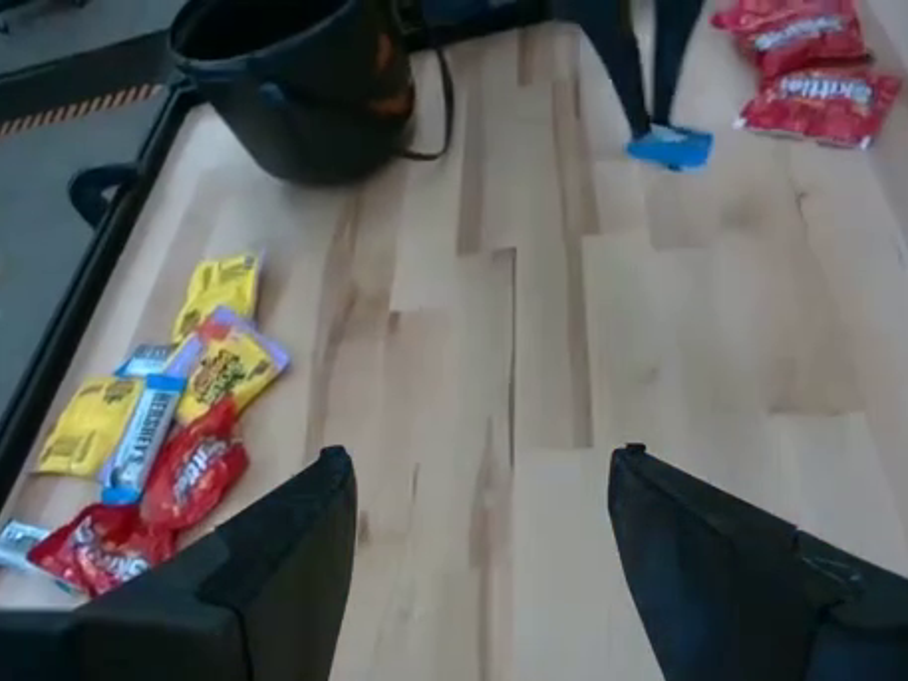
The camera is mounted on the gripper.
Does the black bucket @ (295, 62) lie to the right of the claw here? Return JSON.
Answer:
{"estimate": false}
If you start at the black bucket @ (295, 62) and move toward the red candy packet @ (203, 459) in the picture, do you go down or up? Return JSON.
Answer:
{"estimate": "down"}
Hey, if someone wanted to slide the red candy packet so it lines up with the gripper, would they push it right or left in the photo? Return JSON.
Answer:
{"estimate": "right"}
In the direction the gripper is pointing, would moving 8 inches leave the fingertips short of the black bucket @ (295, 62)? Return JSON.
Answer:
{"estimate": true}
